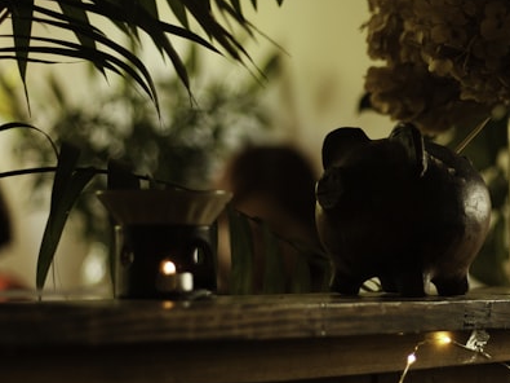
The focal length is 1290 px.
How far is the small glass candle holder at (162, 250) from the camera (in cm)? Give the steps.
Edge pixels: (97, 197), (228, 197)
Physical size ≈ 8.6 cm
Size in the image = 228 - 97 = 131 px
Distance = focal length * physical size / size in the image = 1290 * 8.6 / 131 = 84.7 cm
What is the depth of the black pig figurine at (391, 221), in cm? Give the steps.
Edge pixels: (315, 210), (491, 210)
Physical size ≈ 13.6 cm
Size in the image = 491 - 315 = 176 px
Distance = focal length * physical size / size in the image = 1290 * 13.6 / 176 = 99.7 cm
